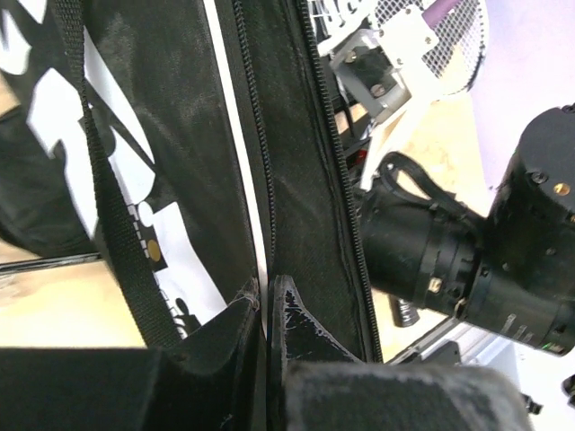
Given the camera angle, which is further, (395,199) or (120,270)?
(120,270)

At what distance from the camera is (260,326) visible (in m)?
0.101

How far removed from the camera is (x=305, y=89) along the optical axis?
14.7 centimetres

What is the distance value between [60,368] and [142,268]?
0.208 m

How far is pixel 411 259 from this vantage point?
18.9cm

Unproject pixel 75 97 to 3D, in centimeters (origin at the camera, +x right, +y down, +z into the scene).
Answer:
(-12.0, -6.7, 21.9)

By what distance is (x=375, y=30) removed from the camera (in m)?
0.166

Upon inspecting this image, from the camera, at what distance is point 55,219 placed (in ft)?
0.858

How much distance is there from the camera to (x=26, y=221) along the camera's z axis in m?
0.251

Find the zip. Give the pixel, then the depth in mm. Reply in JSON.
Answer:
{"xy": [339, 180], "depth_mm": 154}

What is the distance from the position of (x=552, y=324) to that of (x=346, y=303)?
90mm

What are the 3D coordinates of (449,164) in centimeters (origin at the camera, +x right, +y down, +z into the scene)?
(23.2, -7.3, 54.8)

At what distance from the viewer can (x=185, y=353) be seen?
0.077m

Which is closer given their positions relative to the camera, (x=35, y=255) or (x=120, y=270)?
(x=120, y=270)

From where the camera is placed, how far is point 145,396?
0.104 feet

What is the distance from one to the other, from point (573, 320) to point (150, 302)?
217mm

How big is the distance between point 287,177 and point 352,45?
6.9cm

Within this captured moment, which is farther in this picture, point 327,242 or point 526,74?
point 526,74
